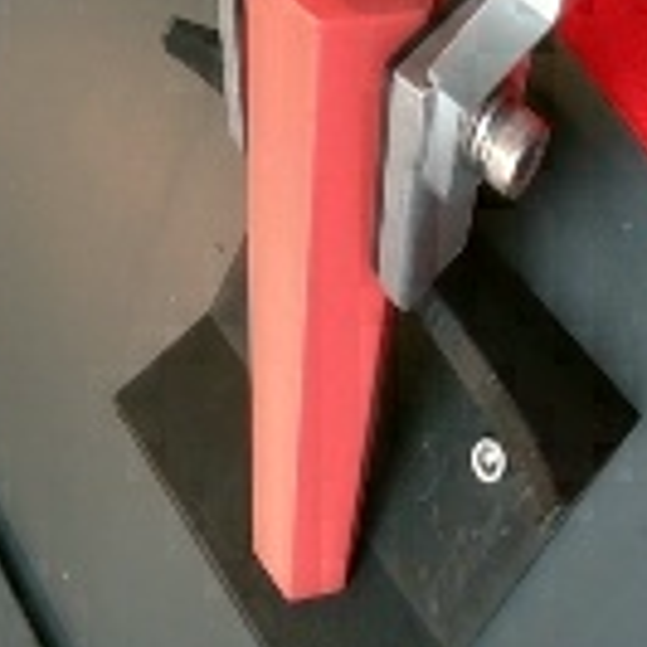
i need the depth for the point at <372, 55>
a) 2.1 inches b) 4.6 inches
b
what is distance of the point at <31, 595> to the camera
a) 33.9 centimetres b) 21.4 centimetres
a
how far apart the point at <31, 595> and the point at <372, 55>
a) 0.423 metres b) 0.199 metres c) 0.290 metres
c
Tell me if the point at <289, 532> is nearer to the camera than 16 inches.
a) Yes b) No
a
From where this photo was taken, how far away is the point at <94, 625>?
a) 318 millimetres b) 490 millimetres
a
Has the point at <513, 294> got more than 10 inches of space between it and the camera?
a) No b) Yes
a
